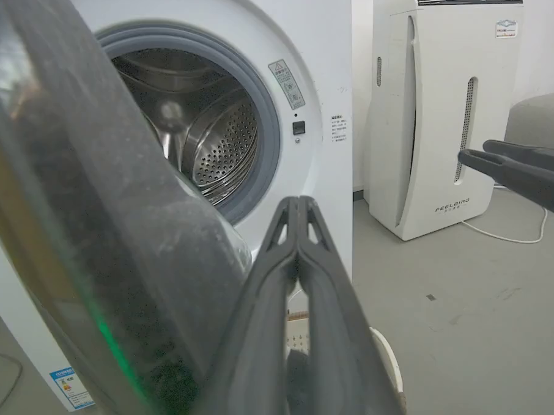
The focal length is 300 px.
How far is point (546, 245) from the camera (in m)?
0.90
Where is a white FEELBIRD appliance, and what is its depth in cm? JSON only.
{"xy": [441, 98], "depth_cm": 77.1}
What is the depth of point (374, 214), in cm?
110.7
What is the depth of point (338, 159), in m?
0.54
